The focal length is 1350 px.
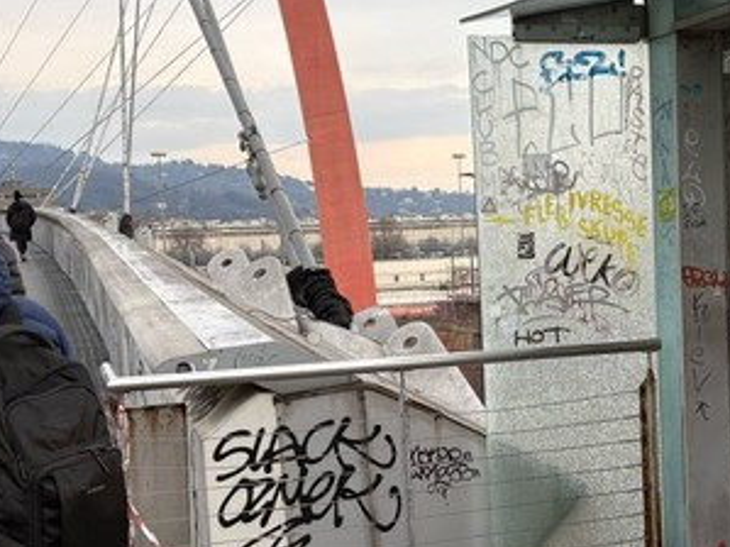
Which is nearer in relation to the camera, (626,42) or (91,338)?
(626,42)

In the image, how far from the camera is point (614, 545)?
21.3ft

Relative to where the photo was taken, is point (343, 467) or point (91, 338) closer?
point (343, 467)

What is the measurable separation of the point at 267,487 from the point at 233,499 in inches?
5.9

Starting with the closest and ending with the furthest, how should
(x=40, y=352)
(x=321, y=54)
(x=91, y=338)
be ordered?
(x=40, y=352) < (x=91, y=338) < (x=321, y=54)

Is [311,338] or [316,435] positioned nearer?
[316,435]

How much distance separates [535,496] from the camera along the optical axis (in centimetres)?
644

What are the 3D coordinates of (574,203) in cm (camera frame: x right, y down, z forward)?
(106, -35, 679)

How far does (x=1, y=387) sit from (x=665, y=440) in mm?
4061

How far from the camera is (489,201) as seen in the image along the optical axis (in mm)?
6878

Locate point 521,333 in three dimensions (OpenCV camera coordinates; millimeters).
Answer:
(789, 302, 6801)

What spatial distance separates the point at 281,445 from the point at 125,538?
260 cm

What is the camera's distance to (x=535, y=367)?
6604 millimetres

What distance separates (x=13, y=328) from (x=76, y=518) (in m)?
0.48

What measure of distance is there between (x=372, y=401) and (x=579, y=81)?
6.67ft

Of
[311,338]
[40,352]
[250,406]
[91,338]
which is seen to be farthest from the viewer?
[91,338]

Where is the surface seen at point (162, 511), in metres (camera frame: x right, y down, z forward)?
(-0.85, 1.02, 5.95)

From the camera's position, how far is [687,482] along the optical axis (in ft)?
20.4

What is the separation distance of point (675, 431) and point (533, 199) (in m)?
1.38

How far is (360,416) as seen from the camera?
5.97 meters

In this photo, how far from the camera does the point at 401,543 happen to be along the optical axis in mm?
6108

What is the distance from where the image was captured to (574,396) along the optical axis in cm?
666

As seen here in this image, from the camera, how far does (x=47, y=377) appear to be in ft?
10.4
